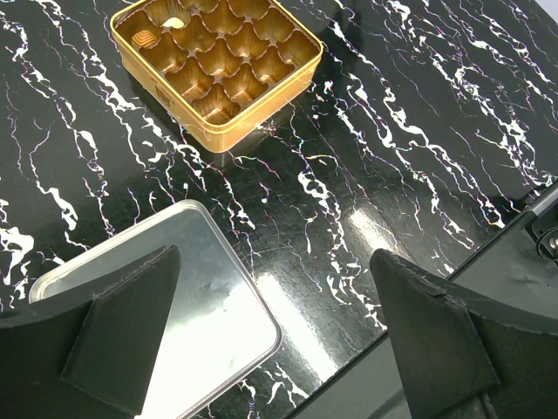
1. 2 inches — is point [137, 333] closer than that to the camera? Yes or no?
no
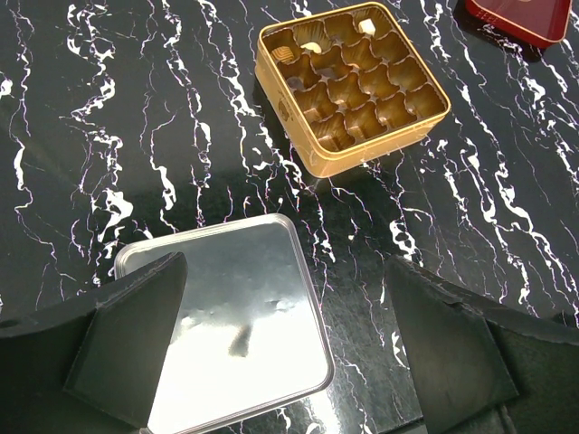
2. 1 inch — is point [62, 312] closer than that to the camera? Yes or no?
no
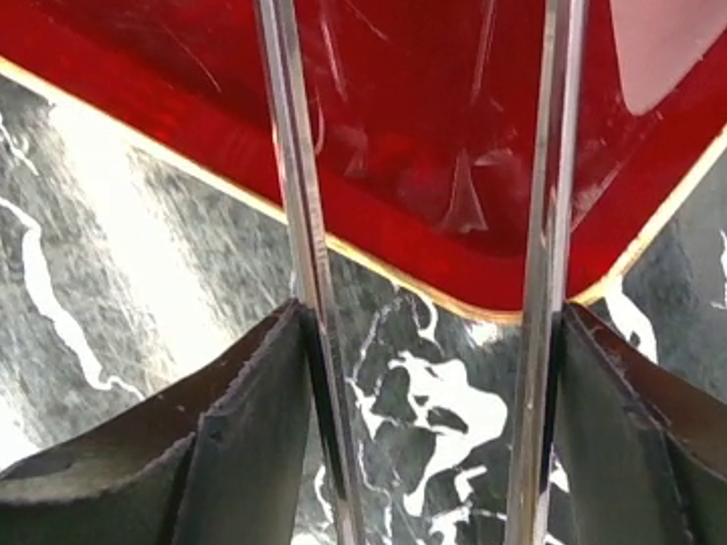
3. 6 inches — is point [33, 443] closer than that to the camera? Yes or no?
no
